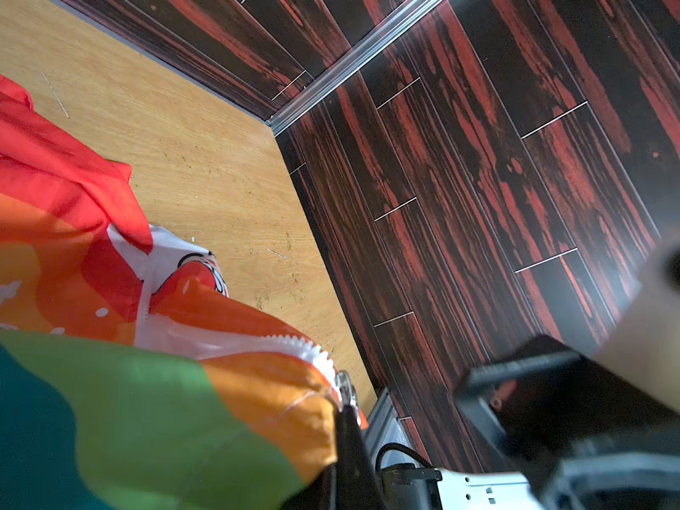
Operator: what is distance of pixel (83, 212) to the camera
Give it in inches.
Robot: 8.9 inches
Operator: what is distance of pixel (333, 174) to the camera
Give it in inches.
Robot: 29.6 inches
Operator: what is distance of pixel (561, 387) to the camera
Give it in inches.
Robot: 6.0 inches
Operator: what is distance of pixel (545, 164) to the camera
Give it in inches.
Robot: 22.5 inches
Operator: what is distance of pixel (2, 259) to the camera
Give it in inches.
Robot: 7.5 inches
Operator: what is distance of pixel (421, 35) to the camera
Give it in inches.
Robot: 25.9 inches
